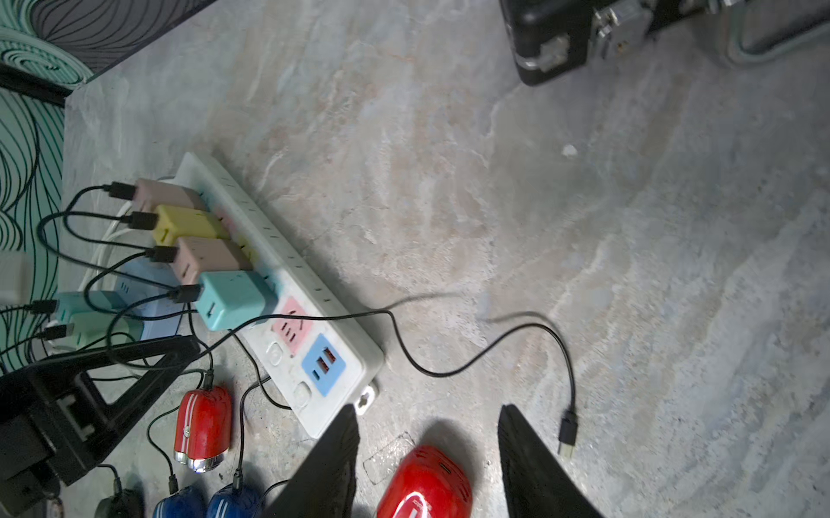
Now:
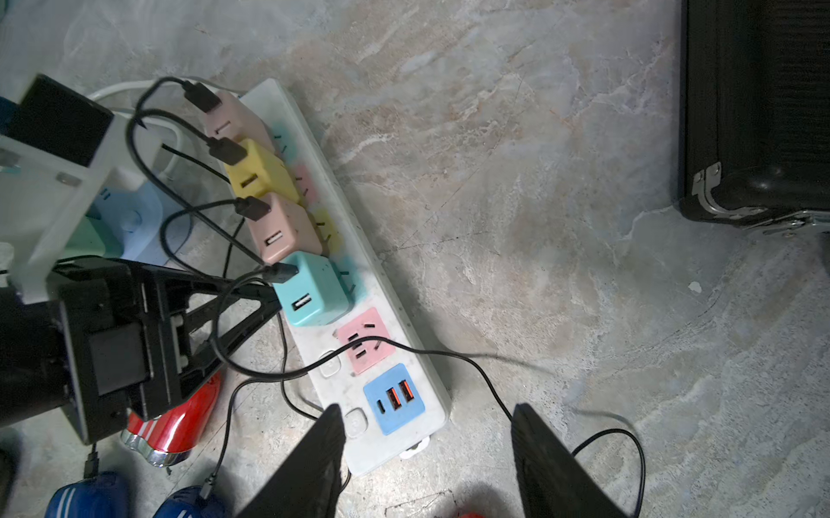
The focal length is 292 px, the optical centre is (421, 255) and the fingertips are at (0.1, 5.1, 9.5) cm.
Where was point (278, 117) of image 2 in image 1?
[199, 178]
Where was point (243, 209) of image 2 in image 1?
[154, 257]
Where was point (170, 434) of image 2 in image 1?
[202, 446]
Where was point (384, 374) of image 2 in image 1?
[311, 347]
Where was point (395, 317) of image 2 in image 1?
[307, 296]
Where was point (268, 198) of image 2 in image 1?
[177, 242]
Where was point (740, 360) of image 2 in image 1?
[638, 203]
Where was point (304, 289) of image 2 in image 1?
[210, 299]
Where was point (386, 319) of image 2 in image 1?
[301, 301]
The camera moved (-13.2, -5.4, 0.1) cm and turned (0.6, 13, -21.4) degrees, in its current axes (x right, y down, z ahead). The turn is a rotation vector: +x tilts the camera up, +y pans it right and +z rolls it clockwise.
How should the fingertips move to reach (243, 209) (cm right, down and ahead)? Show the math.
In image 1: (154, 257)
Lens distortion: small
Without the rotation = (154, 257) rotated by (-0.6, -13, 21.4) degrees = (24, 121)
Disparity in x = 24 − 243 = -219 px
Pixels from centre = 24 − 421 = -397 px
Depth = (focal length × move right − pixels from centre × move ahead) / disparity = (292 × (-13.2) − (-397) × 0.1) / (-219) = (-3854.4 − (-39.7)) / (-219) = -3814.7 / (-219) = 17.4 cm
Right of the camera ≈ -10.7 cm
Down from the camera ≈ -2.6 cm
Offset = (right, down, depth) − fingertips = (-10.7, -2.6, 17.4) − (0.1, 5.1, 9.5) = (-10.8, -7.7, 7.9) cm
Between the fingers? no
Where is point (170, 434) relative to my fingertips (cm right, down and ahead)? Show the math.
In image 1: (202, 446)
Lens distortion: small
Without the rotation = (202, 446) rotated by (-0.6, -13, 21.4) degrees = (-6, 370)
Disparity in x = -6 − 170 = -176 px
Pixels from centre = -6 − 421 = -427 px
Depth = (focal length × move right − pixels from centre × move ahead) / disparity = (292 × (-13.2) − (-427) × 0.1) / (-176) = (-3854.4 − (-42.7)) / (-176) = -3811.7 / (-176) = 21.7 cm
Right of the camera ≈ -18.9 cm
Down from the camera ≈ 12.5 cm
Offset = (right, down, depth) − fingertips = (-18.9, 12.5, 21.7) − (0.1, 5.1, 9.5) = (-19.0, 7.4, 12.2) cm
Between the fingers? no
